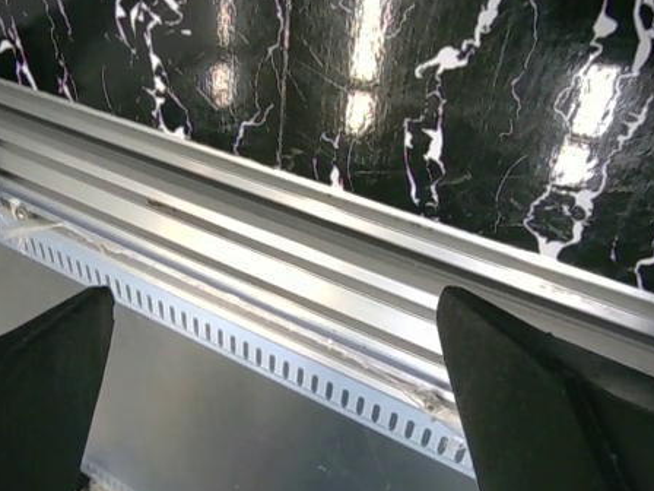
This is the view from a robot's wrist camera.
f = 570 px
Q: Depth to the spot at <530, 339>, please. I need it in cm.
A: Roughly 10.5 cm from the viewpoint.
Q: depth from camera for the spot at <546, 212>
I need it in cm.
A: 25.4 cm, roughly.
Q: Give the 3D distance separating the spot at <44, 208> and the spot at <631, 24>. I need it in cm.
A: approx 40.7 cm
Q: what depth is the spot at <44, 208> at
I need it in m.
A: 0.436 m, roughly.
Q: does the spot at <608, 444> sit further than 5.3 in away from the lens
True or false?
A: False
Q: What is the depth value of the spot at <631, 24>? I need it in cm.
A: About 20.2 cm from the camera.
